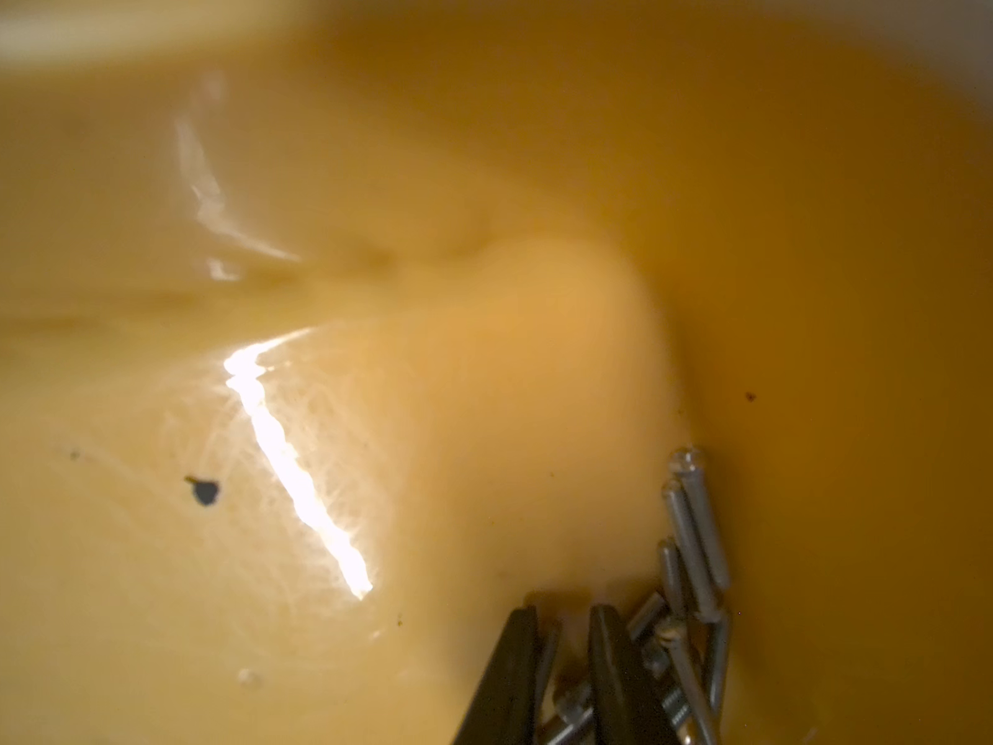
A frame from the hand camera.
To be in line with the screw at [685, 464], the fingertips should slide 0.03 metres right.
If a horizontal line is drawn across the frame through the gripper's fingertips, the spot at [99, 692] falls below it.
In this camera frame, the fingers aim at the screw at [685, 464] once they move up.
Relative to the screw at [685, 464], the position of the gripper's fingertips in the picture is lower.
